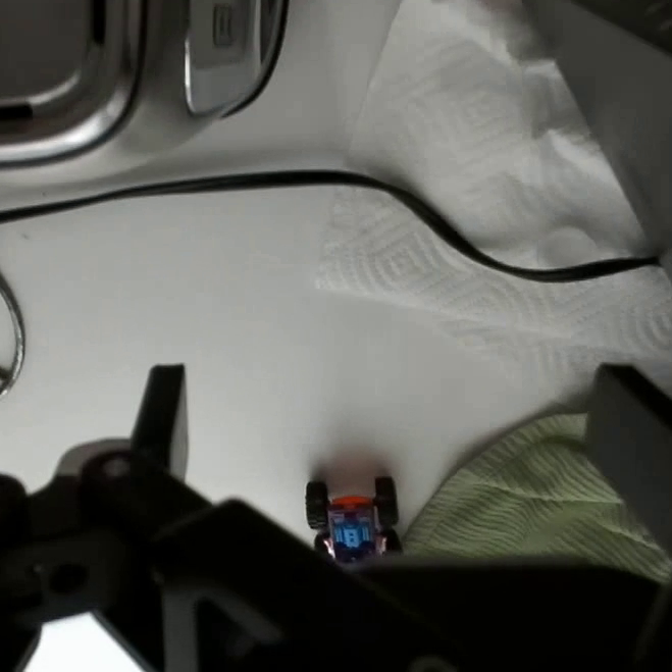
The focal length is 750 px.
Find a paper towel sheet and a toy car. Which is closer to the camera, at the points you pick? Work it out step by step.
Paper towel sheet: at (469, 130), depth ≈ 35.2 cm
Toy car: at (355, 520), depth ≈ 43.2 cm
Compare the depths: 35.2 < 43.2
Answer: paper towel sheet
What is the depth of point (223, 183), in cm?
37.6
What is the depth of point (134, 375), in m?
0.437
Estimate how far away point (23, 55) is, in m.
0.178
